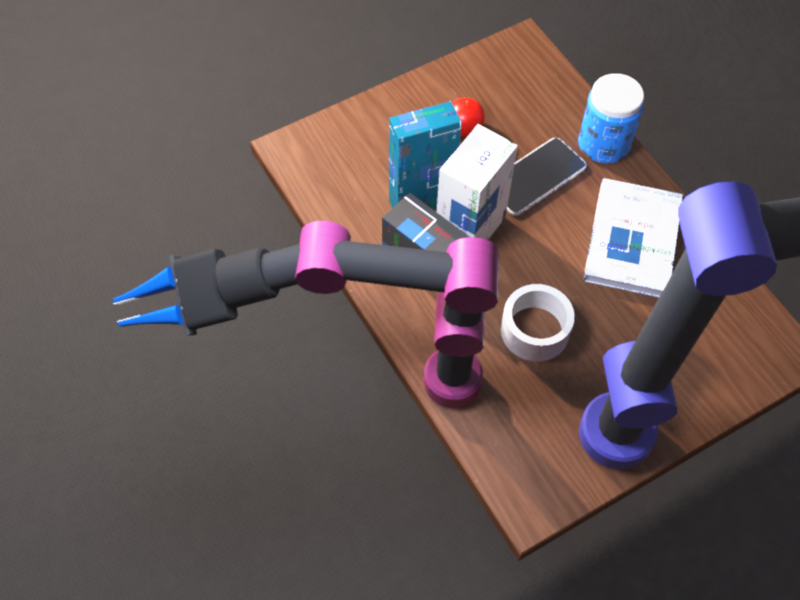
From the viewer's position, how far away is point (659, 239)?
5.173ft

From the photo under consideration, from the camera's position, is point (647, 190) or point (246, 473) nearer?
point (647, 190)

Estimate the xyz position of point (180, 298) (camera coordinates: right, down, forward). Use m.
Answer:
(-0.267, -0.002, 1.323)

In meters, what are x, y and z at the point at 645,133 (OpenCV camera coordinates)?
(0.570, -0.387, 2.523)

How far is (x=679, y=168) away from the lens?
97.38 inches

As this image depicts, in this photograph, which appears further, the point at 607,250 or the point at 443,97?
the point at 443,97

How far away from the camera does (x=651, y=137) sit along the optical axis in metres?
2.517

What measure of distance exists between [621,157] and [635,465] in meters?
0.498

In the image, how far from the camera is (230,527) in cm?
203.9

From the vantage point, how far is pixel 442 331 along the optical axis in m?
1.301

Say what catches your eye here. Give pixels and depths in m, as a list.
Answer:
- jar (611,118): 1.578 m
- book (633,238): 1.577 m

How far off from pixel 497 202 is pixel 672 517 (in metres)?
0.853

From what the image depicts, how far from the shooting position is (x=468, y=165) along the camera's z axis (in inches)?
57.01

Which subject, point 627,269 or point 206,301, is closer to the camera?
point 206,301

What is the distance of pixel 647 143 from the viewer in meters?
2.508

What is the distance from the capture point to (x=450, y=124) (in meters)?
1.458

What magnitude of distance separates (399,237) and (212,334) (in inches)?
32.74

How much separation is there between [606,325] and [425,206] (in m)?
0.305
